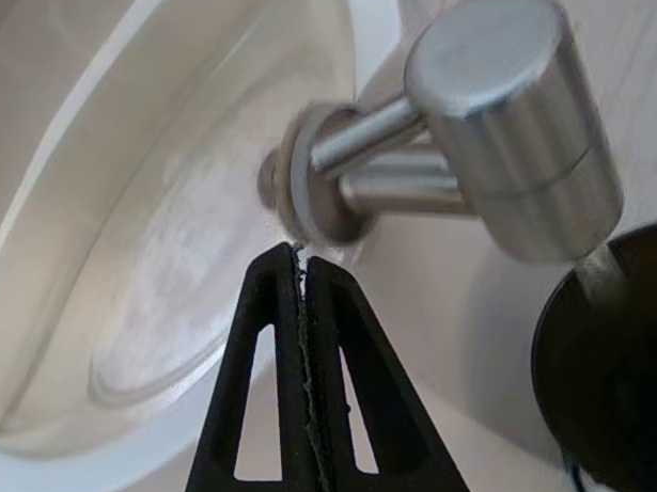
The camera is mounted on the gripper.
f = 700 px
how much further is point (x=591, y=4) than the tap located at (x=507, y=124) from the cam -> Roughly 339 millimetres.
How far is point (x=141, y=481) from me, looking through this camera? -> Roughly 154 millimetres.
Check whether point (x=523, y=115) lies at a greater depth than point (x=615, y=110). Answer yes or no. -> No.
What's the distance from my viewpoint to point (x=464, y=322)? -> Roughly 216 millimetres.
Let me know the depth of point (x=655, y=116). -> Roughly 391 millimetres.
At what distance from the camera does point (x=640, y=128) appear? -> Roughly 392 millimetres.
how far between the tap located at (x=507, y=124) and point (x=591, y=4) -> Roughly 382 millimetres.
